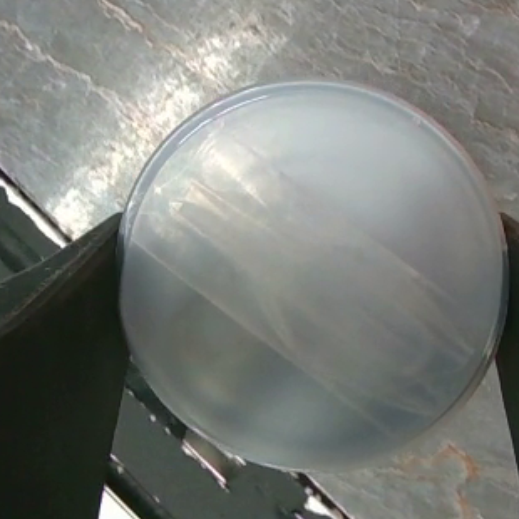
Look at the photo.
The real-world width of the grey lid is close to 73mm.
